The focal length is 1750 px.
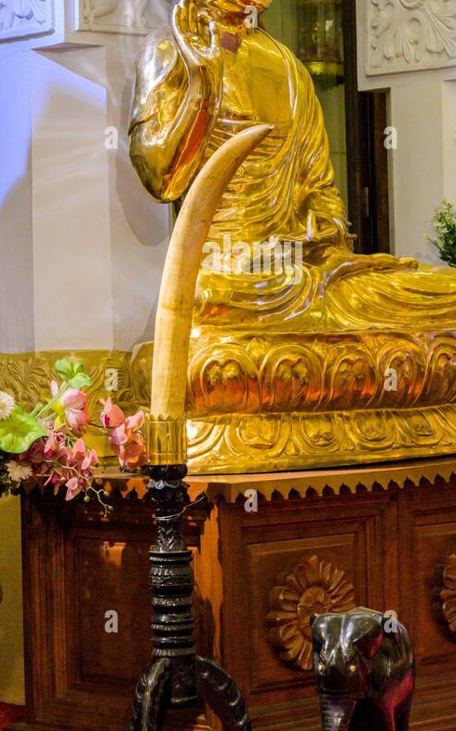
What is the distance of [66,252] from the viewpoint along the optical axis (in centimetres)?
443

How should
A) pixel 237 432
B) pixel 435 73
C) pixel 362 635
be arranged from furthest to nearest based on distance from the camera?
pixel 435 73 → pixel 237 432 → pixel 362 635

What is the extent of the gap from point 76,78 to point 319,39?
2.16 m

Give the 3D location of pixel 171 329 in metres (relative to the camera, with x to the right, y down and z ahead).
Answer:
(-0.11, -0.07, 3.44)

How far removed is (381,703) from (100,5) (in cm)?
192

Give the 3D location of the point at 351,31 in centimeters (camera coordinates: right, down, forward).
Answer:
(46, -124, 647)

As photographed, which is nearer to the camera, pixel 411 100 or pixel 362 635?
pixel 362 635

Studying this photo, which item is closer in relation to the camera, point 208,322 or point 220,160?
point 220,160

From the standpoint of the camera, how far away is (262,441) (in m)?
3.94

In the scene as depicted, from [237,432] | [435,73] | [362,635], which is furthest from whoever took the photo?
[435,73]

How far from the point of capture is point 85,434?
4056 millimetres

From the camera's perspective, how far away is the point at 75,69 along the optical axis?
4.42 meters

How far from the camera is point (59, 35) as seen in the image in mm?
4324

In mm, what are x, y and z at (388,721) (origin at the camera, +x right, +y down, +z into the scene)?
(309, 685, 3401)

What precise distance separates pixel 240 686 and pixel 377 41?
262cm

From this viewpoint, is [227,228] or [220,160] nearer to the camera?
[220,160]

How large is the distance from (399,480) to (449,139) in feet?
5.87

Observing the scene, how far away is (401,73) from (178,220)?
2.33 meters

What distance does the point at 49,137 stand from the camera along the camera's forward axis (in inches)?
174

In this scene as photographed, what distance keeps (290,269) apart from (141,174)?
435 mm

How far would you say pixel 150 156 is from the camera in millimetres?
4261

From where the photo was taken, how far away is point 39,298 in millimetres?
4418

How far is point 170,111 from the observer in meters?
4.26
